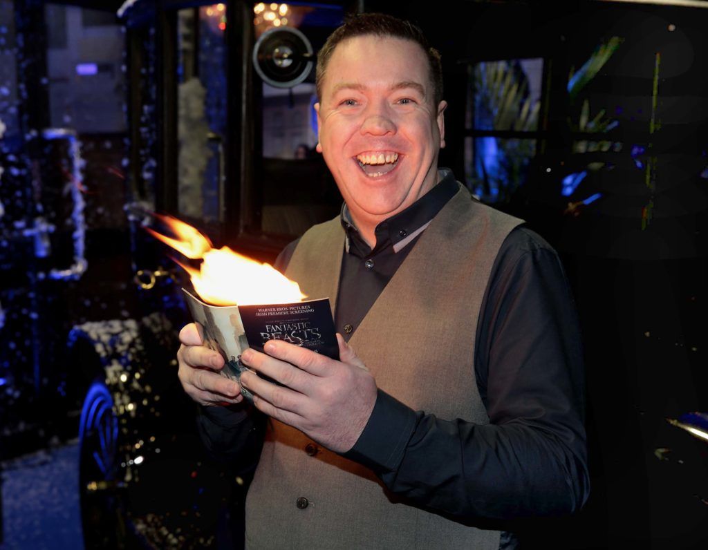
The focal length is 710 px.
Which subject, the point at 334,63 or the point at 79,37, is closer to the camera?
the point at 334,63

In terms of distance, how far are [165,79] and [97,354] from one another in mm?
1345

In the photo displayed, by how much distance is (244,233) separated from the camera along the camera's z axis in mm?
2658

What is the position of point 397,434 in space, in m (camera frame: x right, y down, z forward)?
(0.08, 0.28, 1.24)

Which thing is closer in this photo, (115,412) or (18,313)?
(115,412)

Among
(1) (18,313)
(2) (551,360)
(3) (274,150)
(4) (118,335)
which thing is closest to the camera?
(2) (551,360)

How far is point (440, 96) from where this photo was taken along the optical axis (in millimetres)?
1728

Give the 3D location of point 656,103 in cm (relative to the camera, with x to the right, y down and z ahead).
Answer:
(81, -46, 190)

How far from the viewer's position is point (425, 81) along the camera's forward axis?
1.65 metres

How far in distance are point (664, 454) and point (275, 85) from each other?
1.71 m

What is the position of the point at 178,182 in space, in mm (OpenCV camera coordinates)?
(-837, -441, 3369)

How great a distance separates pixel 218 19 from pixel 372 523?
2.12 m

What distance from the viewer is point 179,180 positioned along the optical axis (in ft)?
11.0

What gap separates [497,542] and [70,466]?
4.16 metres

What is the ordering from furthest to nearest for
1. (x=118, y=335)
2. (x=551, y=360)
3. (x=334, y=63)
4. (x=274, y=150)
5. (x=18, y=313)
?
(x=18, y=313)
(x=118, y=335)
(x=274, y=150)
(x=334, y=63)
(x=551, y=360)

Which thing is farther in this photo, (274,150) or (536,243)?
(274,150)

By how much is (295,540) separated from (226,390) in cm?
43

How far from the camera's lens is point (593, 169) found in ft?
6.72

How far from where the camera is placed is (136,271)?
12.6 ft

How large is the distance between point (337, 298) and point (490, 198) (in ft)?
2.81

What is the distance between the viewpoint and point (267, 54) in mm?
2498

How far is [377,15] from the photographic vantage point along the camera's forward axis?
5.38ft

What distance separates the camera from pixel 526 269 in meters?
1.42
